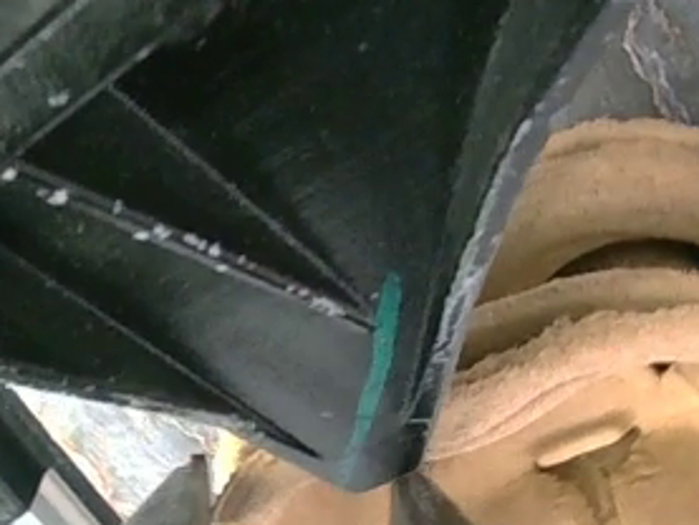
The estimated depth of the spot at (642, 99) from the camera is 20.1 cm.
